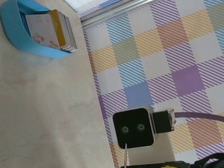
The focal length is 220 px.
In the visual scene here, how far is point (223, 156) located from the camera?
27.2 centimetres

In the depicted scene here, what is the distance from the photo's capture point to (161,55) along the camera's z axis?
79.2cm

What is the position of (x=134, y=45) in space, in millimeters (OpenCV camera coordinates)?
(84, -142, 834)

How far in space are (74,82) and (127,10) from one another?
1.286 ft

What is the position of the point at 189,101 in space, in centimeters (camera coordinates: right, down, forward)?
(26.1, 6.1, 73.0)

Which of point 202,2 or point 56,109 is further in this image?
point 202,2

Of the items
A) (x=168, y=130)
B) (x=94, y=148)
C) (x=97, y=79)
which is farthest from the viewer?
(x=97, y=79)

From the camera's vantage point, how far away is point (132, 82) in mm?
810

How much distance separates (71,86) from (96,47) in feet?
1.084

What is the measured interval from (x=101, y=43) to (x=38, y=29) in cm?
39.9

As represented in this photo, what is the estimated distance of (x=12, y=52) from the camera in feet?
1.380

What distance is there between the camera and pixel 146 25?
0.831 meters

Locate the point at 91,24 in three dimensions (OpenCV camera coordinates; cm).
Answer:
(-8.0, -23.2, 89.3)

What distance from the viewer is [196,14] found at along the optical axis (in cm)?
77.5

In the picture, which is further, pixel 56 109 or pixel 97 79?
pixel 97 79

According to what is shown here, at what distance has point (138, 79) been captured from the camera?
80.5 cm

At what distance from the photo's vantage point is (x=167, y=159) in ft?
0.735

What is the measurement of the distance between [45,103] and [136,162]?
0.281 m

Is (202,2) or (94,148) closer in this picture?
(94,148)

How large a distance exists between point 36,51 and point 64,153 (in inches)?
8.57

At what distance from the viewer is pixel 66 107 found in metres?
0.533

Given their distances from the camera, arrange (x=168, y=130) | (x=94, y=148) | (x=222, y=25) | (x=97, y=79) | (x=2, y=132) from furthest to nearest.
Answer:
(x=97, y=79)
(x=222, y=25)
(x=94, y=148)
(x=2, y=132)
(x=168, y=130)

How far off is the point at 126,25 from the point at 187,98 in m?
0.358
